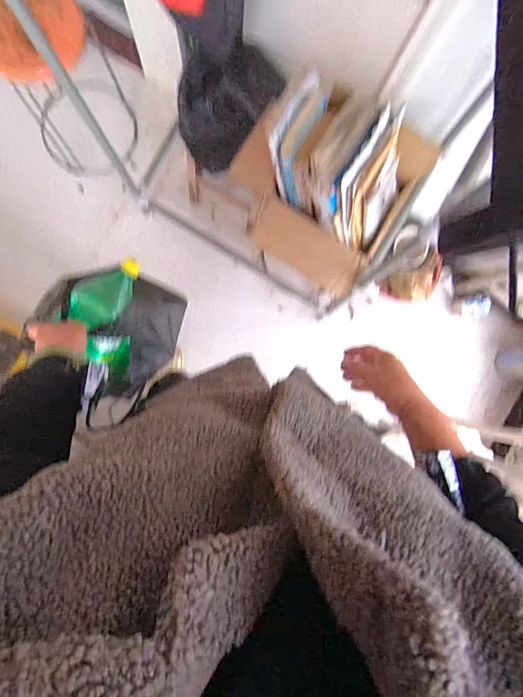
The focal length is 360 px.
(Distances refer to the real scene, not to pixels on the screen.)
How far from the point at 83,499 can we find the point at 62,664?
80 millimetres

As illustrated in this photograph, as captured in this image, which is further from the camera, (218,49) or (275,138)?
(218,49)

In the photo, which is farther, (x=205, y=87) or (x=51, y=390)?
(x=205, y=87)

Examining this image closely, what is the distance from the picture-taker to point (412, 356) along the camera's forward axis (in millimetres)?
1451

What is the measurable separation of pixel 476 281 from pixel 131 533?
55.16 inches

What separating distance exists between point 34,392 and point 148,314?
0.30 m

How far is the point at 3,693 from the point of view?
107mm

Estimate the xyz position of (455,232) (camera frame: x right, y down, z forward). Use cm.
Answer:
(69.1, -41.3, 127.4)

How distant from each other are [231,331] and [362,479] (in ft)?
3.98

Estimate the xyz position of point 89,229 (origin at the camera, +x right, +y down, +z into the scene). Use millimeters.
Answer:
(-640, -441, 1328)

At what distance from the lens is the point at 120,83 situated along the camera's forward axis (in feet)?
4.18

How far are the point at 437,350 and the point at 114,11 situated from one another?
180.6 cm

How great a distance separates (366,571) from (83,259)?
4.830ft

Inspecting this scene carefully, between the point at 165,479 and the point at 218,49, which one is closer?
the point at 165,479

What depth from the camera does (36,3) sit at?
87.9 centimetres

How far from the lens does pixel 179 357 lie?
1271 mm

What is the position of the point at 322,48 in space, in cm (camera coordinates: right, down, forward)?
(15.6, -77.0, 91.9)

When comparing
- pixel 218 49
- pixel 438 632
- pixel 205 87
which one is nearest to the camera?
pixel 438 632

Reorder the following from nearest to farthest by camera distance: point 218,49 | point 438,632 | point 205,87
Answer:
point 438,632
point 218,49
point 205,87

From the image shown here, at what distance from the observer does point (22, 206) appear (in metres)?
1.33

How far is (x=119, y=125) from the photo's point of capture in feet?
4.24

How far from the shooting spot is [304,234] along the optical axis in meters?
0.91

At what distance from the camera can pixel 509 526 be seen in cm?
38.6
